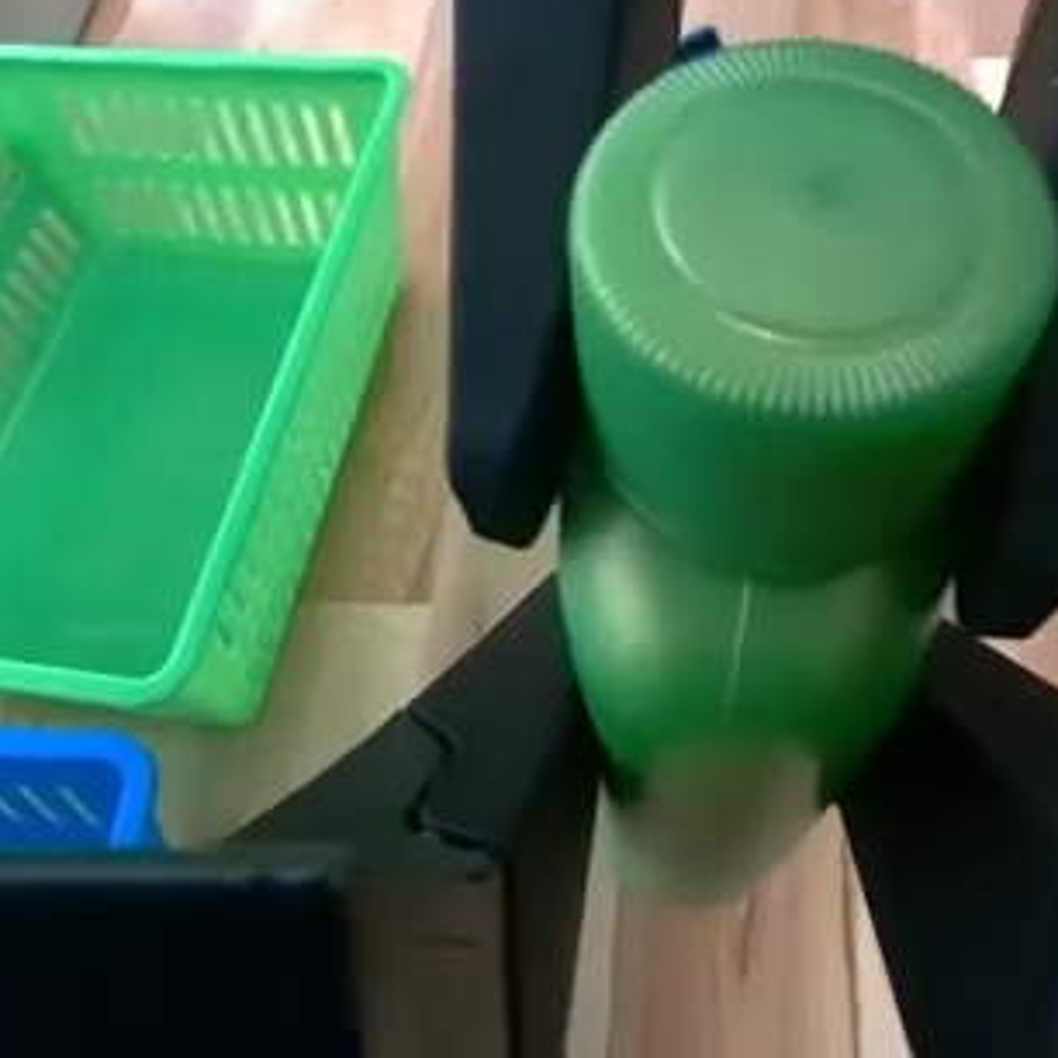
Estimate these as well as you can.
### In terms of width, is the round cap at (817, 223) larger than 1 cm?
yes

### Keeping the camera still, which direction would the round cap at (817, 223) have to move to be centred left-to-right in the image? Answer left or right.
left

